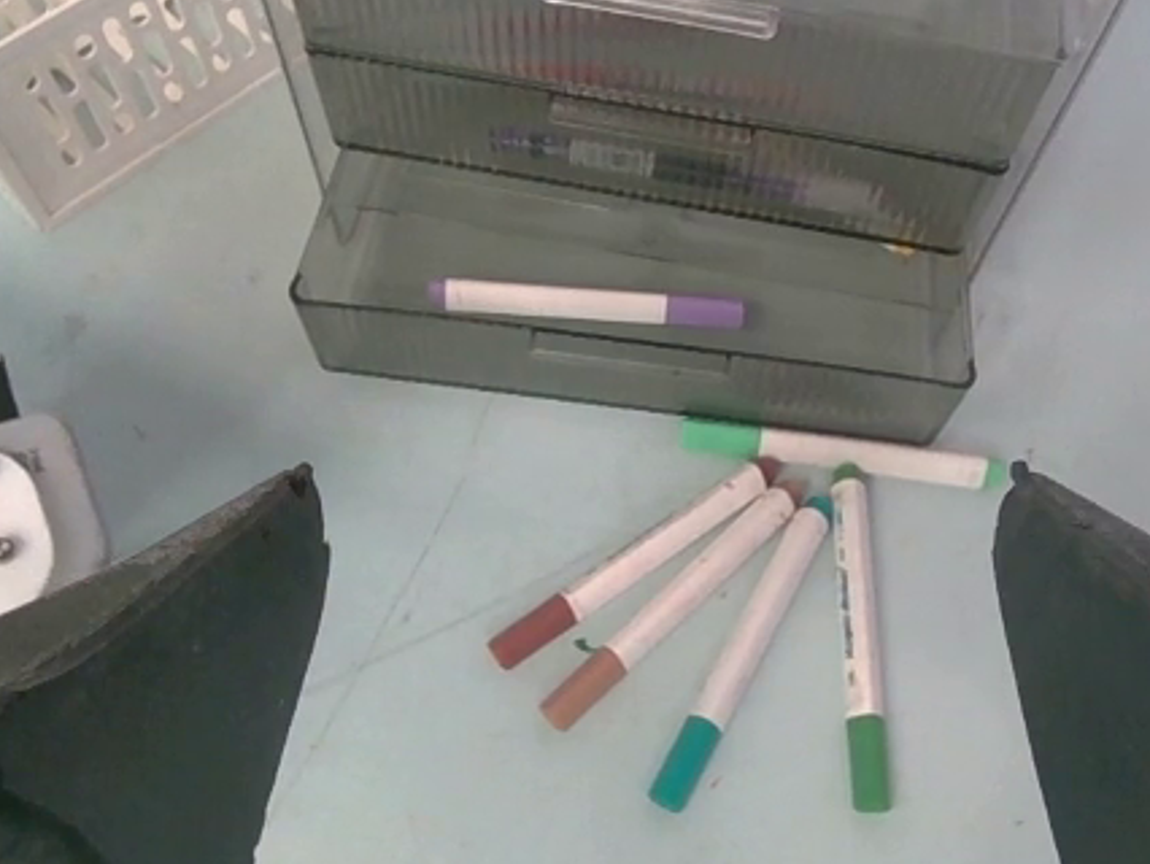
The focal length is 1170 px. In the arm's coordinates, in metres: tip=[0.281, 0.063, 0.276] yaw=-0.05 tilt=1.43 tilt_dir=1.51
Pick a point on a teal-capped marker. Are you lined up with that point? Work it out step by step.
Teal-capped marker: at (808, 525)
Going straight down, the gripper lands at: (614, 829)
Offset right in the picture ≈ 0.068 m
Offset up in the picture ≈ 0.103 m
Picture right, in the arm's axes = (cos(yaw), sin(yaw)) = (cos(-0.05), sin(-0.05)) = (0.999, -0.050)
Picture up, in the arm's axes = (-sin(yaw), cos(yaw)) = (0.050, 0.999)
Move = offset right × picture right + offset up × picture up = 0.068 × (0.999, -0.050) + 0.103 × (0.050, 0.999) = (0.073, 0.099) m
Target = tip + move = (0.281, 0.063) + (0.073, 0.099) = (0.354, 0.162) m
Length of the move = √(0.073² + 0.099²) = 0.123 m
Lined up (within 0.02 m)? 0.123 ≥ 0.02, so no
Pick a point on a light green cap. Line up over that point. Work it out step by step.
Light green cap: at (714, 436)
Going straight down, the gripper lands at: (614, 829)
Offset right in the picture ≈ 0.034 m
Offset up in the picture ≈ 0.139 m
Picture right, in the arm's axes = (cos(yaw), sin(yaw)) = (cos(-0.05), sin(-0.05)) = (0.999, -0.050)
Picture up, in the arm's axes = (-sin(yaw), cos(yaw)) = (0.050, 0.999)
Move = offset right × picture right + offset up × picture up = 0.034 × (0.999, -0.050) + 0.139 × (0.050, 0.999) = (0.041, 0.137) m
Target = tip + move = (0.281, 0.063) + (0.041, 0.137) = (0.322, 0.200) m
Length of the move = √(0.041² + 0.137²) = 0.143 m
Lined up before moving (within 0.02 m)? 0.143 ≥ 0.02, so no
